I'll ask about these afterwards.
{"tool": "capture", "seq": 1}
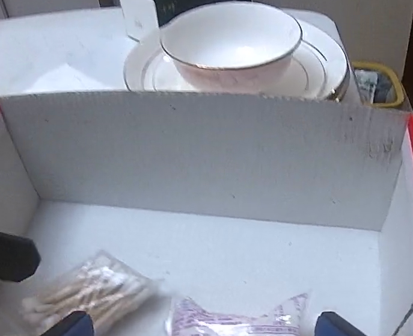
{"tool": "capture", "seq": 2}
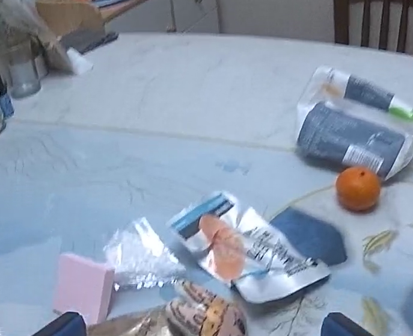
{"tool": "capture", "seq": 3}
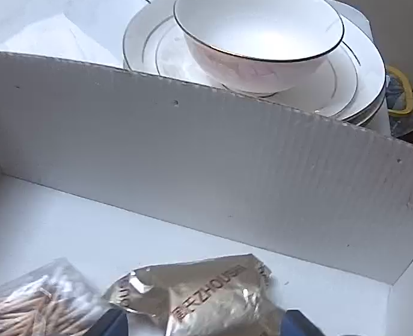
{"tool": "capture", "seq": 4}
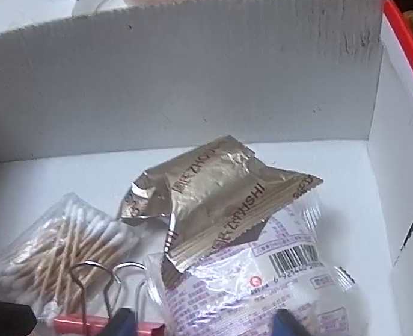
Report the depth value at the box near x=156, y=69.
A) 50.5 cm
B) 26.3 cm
B) 26.3 cm
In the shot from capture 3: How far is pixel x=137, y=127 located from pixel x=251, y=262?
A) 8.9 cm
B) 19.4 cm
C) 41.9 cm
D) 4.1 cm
A) 8.9 cm
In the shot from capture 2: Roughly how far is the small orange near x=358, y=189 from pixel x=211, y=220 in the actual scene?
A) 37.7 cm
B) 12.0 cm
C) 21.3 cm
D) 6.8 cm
B) 12.0 cm
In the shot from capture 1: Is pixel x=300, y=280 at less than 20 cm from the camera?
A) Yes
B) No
B) No
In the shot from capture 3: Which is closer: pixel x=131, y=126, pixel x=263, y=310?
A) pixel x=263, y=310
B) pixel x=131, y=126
A) pixel x=263, y=310
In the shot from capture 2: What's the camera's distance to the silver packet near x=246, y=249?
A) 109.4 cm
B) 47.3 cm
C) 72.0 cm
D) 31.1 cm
D) 31.1 cm
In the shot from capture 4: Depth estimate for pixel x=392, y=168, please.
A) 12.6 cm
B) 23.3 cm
B) 23.3 cm
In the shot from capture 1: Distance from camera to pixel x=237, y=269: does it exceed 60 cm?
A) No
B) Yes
A) No
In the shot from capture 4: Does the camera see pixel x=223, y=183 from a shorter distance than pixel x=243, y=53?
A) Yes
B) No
A) Yes
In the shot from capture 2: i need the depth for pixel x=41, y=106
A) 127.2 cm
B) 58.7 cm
B) 58.7 cm
